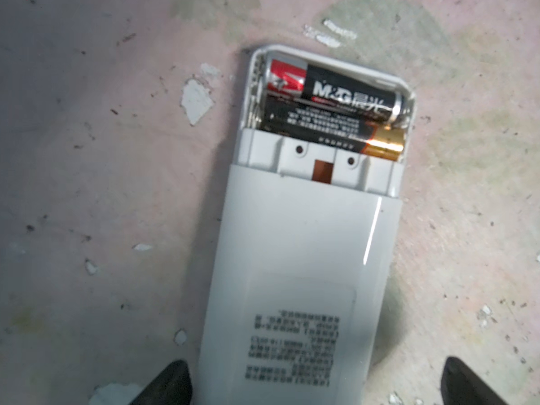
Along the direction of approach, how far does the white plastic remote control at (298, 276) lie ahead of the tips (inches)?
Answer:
Looks like 0.4 inches.
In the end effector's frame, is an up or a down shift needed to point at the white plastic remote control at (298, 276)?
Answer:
Go up.
